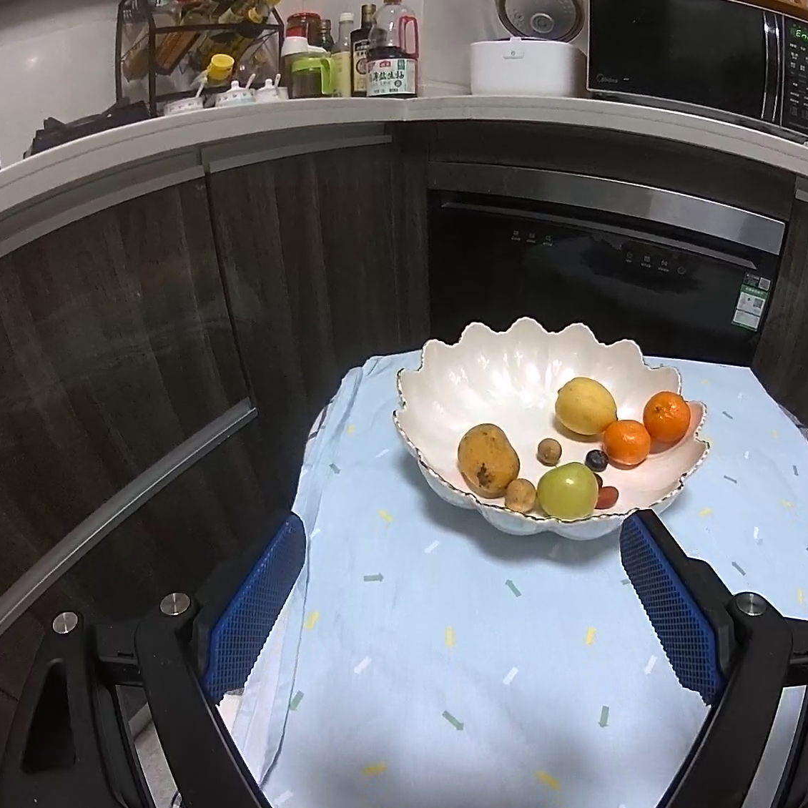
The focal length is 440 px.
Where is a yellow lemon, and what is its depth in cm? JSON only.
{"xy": [584, 406], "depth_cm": 39.1}
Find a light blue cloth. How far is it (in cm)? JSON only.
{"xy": [468, 660], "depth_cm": 24.5}
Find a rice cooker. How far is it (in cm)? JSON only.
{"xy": [529, 31], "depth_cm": 80.4}
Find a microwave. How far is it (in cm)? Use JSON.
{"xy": [704, 59], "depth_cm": 49.6}
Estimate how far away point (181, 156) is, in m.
0.35
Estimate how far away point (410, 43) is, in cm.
62.6
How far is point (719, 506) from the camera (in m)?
0.35
